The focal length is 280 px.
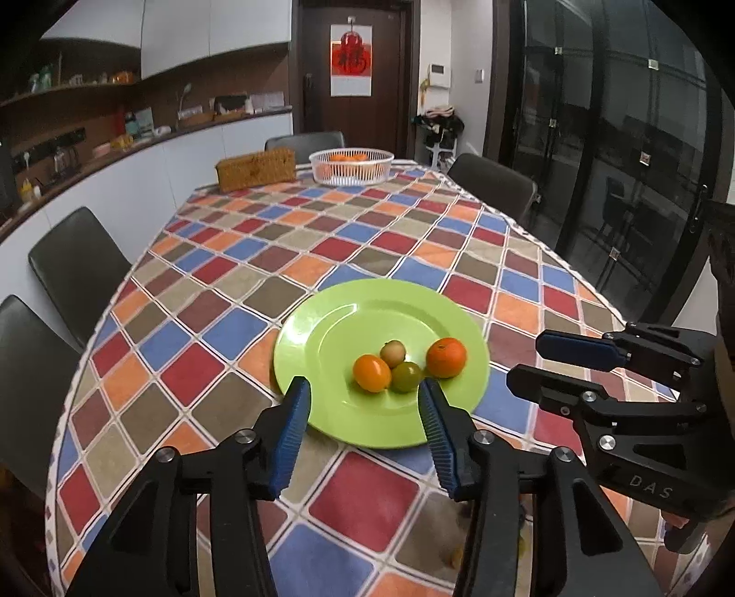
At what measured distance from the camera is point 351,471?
0.675ft

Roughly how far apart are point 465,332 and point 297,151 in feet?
3.626

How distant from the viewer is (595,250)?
1053 millimetres

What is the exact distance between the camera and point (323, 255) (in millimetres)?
454

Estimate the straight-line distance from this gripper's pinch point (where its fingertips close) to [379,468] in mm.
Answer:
122

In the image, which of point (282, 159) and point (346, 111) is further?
point (346, 111)

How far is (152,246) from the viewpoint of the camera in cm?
51.8

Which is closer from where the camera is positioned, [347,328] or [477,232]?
[347,328]

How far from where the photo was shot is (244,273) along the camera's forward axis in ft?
1.366

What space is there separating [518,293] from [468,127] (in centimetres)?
193.1

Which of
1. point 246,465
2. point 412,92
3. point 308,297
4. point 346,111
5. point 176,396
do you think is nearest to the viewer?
point 246,465

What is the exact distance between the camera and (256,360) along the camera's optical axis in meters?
0.290

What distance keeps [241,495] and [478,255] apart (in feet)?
1.624

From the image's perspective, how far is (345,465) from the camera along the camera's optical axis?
0.209 meters

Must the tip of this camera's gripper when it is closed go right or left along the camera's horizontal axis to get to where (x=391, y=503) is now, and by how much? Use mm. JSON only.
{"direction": "right", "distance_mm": 21}

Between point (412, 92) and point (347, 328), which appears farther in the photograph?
point (412, 92)

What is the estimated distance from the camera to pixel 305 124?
1863 mm

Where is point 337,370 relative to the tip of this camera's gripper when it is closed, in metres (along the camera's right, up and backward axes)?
(-0.026, -0.023, -0.147)

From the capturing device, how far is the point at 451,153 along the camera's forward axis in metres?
1.862

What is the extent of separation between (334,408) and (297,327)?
106 mm

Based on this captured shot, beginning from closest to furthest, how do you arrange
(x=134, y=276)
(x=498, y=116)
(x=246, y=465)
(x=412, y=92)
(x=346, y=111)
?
(x=246, y=465)
(x=134, y=276)
(x=498, y=116)
(x=412, y=92)
(x=346, y=111)

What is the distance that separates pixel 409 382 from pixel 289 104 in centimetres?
210.5

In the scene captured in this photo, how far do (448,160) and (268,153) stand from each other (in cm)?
158.5

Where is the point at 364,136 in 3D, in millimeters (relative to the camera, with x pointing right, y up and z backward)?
(-1, 1484, -2051)

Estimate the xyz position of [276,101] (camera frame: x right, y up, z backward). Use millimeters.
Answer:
(-619, 1480, -1504)

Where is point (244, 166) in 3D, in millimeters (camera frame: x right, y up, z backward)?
(-371, 450, -732)

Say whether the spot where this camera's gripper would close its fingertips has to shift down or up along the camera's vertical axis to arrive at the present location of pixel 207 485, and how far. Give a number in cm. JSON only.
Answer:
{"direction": "down", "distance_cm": 1.7}
